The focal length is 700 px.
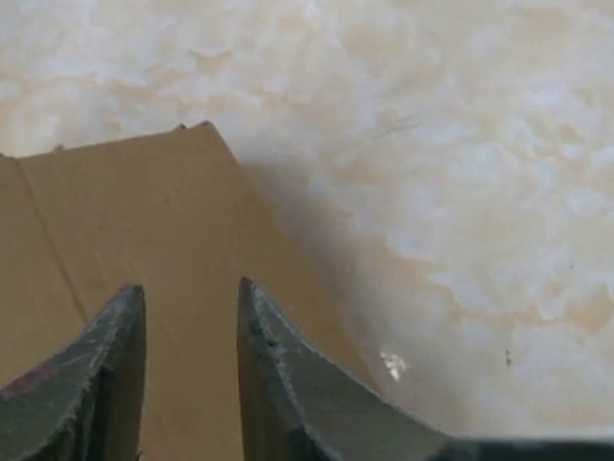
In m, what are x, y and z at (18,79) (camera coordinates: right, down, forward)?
(-0.169, -0.089, 0.389)

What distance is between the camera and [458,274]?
31.1cm

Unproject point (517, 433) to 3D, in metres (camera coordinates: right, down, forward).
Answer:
(0.082, 0.080, 0.291)

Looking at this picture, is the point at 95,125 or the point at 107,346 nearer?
the point at 107,346

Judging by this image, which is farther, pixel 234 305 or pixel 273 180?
pixel 273 180

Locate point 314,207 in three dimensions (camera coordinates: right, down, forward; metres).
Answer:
(0.003, -0.011, 0.331)

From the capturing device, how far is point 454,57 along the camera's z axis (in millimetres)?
334

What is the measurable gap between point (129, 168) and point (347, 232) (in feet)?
0.357

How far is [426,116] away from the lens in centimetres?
33.0

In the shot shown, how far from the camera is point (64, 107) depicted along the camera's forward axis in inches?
14.82

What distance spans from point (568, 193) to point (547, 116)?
1.40 inches

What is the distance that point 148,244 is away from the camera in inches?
9.84

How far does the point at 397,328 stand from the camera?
0.310 m

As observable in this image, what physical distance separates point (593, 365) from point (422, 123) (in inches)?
4.86

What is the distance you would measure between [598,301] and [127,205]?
0.191 meters

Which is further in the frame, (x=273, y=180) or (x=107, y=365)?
(x=273, y=180)

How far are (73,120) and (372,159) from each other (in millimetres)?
167

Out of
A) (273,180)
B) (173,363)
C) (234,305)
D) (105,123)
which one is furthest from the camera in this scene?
(105,123)

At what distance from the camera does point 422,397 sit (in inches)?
11.88

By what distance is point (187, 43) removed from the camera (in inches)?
14.49

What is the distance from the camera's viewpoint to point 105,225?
0.800 ft

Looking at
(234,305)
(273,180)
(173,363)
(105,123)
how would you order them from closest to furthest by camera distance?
(173,363), (234,305), (273,180), (105,123)

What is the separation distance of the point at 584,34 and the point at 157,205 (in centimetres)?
20.4
